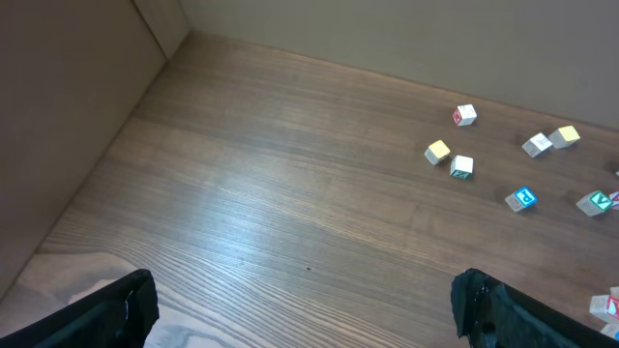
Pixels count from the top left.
Prompt: How far back from the lens is the wall at pixel (87, 97), in cm? Round it. Say it as you would aloud.
Response: Fifty-eight centimetres

Prompt: How much is the distance from the wall at pixel (87, 97) to the spot at (543, 278), in cm? Round it. Say it as you would aloud.
Response: Eighty-six centimetres

Prompt: Okay, the spot at (185, 46) versus the spot at (64, 174): which one's closer to the camera?
Response: The spot at (64, 174)

Prompt: What's the 3D distance the spot at (603, 65) to the spot at (220, 147), in cm? Round it. Say it as you would aloud.
Response: Seventy centimetres

Prompt: Estimate the distance between the camera and the spot at (543, 278). Give it in cm. Round it. Say it as you would aloud.
Response: Fifty-one centimetres

Prompt: How far away from the viewer does the spot at (53, 263) sit, in cm? Round it. Say it as you would aloud.
Response: Fifty-six centimetres

Prompt: Does the spot at (290, 87) or the spot at (603, 65) sit farther from the camera?
Response: The spot at (290, 87)

Prompt: Check: the spot at (220, 147) nearer than 48 centimetres to camera?
Response: No

